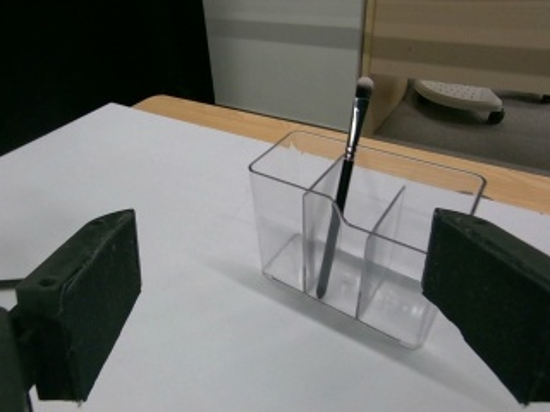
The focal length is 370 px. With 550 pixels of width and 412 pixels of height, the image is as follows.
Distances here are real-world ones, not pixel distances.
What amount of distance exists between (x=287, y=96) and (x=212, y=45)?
0.42 meters

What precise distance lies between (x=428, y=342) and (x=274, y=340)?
10.1 cm

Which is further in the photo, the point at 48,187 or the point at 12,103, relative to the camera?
the point at 12,103

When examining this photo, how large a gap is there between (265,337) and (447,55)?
131.5cm

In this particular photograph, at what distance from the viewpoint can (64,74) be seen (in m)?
1.25

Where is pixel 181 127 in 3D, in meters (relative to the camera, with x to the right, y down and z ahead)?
(-0.133, -0.111, 0.520)

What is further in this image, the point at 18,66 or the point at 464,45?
the point at 464,45

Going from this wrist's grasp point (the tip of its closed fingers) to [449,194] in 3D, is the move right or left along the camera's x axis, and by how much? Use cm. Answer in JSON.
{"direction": "right", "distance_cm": 10.5}

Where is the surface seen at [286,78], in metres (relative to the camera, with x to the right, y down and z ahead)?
(0.044, -0.541, 1.582)

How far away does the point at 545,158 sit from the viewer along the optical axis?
1.48m

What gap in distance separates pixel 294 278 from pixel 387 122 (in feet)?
5.38

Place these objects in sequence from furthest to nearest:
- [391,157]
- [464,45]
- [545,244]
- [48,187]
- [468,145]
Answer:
[468,145] > [464,45] > [48,187] > [545,244] > [391,157]

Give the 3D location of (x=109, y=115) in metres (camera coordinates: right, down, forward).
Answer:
(-0.262, -0.143, 0.571)

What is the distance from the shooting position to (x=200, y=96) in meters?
1.65

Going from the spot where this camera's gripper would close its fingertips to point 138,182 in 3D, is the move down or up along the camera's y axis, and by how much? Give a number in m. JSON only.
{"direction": "up", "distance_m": 0.033}

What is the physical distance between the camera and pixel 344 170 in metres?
0.25

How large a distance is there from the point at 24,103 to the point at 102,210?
42.11 inches

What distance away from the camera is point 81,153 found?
18.86 inches

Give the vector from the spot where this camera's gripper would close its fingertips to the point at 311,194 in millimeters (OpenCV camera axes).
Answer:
(20, -13, 106)

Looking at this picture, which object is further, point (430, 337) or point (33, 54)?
point (33, 54)

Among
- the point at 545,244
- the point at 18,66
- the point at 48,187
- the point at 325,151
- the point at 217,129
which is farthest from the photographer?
the point at 18,66

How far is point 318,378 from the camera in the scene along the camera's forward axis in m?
0.23

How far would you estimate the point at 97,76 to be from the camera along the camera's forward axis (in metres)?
1.35

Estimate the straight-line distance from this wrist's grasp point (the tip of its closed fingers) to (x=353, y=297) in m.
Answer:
0.16

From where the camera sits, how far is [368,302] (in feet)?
0.80

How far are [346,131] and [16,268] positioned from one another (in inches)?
56.29

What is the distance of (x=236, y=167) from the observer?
0.43 m
